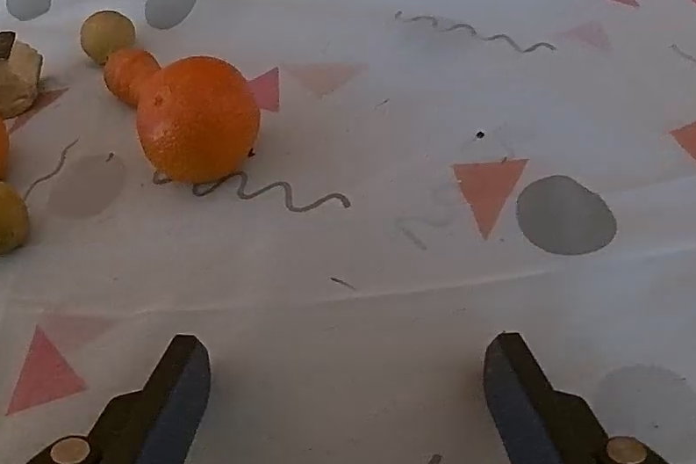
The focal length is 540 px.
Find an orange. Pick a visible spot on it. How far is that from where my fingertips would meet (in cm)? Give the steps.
Where the fingertips would meet: pixel (347, 346), depth ≈ 12.9 cm
Orange: pixel (196, 114), depth ≈ 14.9 cm
Forward = object depth − fingertip depth = 14.9 − 12.9 = 2.0 cm
Right of the fingertips ≈ -4.3 cm
Down from the fingertips ≈ -6.0 cm
Total distance = √(forward² + right² + down²) = √(2.0² + (-4.3)² + (-6.0)²) = 7.6 cm
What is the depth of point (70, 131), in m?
0.193
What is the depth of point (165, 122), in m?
0.149
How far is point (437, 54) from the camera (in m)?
0.203
